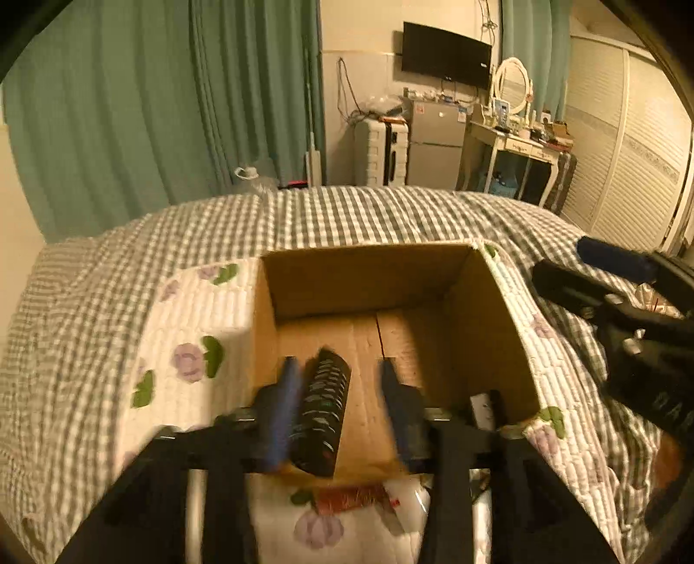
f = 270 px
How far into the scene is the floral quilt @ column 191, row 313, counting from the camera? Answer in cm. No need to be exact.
Roughly 31cm.

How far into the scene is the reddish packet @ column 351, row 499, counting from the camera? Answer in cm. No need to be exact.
Roughly 20cm.

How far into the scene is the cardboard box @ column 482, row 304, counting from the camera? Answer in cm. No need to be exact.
Roughly 25cm.

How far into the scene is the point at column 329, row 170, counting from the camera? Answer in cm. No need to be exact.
Roughly 201cm.

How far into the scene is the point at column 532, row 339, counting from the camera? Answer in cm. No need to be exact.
Roughly 28cm.

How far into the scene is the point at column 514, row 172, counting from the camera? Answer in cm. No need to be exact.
Roughly 183cm.

